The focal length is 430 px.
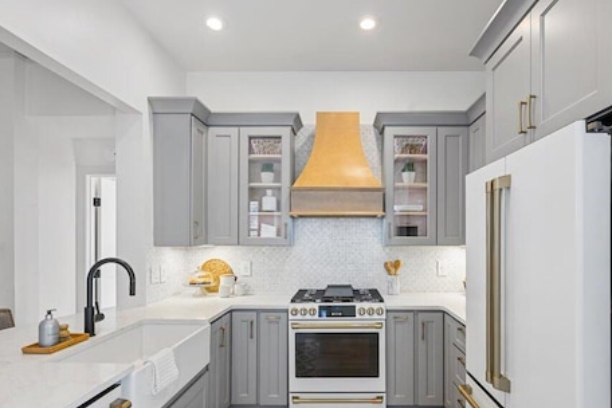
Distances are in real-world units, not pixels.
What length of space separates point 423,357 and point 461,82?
2.48 meters

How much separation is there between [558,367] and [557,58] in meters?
1.02

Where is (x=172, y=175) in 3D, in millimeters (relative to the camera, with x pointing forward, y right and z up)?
(3505, -1037, 217)

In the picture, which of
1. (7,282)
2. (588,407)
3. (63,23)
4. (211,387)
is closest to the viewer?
(588,407)

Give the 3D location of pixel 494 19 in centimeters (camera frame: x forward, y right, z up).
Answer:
(195, 85, 82)

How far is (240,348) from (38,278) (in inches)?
66.6

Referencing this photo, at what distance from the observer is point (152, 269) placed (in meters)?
3.40

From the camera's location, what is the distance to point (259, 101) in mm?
4103

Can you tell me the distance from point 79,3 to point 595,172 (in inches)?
103

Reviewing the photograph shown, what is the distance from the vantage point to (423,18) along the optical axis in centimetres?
303

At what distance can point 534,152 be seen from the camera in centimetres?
141

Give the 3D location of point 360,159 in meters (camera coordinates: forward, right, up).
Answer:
(3.74, 0.48, 0.38)

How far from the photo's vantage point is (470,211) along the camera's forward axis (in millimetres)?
2061

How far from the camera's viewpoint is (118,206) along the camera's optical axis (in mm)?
3314

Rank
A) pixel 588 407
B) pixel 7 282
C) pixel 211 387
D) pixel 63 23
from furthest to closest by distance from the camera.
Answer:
pixel 7 282
pixel 211 387
pixel 63 23
pixel 588 407

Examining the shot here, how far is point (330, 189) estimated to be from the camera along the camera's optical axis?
3649 millimetres

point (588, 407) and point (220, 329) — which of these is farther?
point (220, 329)

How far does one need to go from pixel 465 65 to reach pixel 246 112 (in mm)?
1983

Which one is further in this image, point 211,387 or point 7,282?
point 7,282

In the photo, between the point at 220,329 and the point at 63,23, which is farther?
the point at 220,329

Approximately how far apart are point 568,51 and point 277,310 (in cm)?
262

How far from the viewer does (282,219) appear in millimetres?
3761

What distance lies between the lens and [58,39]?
229 centimetres
